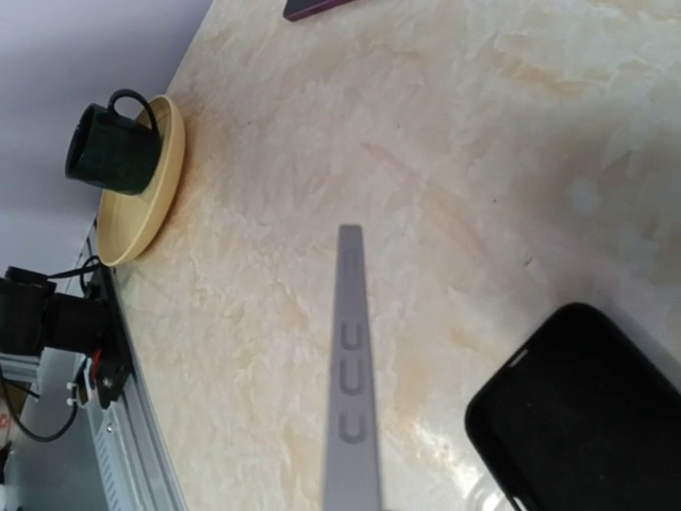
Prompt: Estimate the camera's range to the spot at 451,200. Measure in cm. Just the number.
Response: 27.4

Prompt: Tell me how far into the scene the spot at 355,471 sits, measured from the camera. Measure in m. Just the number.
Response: 0.070

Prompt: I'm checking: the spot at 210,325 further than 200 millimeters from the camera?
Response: yes

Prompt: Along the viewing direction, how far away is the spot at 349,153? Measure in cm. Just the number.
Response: 34.7

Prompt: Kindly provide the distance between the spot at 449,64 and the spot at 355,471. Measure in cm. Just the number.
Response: 27.4

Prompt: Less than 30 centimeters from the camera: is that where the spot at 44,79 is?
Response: no

